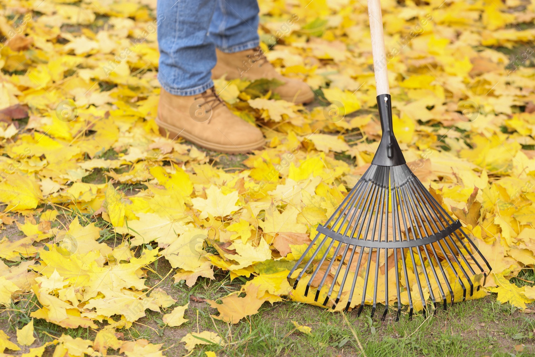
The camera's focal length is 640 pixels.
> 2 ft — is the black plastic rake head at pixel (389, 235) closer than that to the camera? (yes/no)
no
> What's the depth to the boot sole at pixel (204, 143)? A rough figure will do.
Roughly 6 ft.
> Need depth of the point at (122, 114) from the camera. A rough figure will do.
I'd estimate 6 ft.
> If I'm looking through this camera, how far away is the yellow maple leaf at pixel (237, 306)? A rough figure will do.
I'd say 4 ft.
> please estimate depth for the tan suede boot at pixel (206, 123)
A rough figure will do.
About 6 ft from the camera.
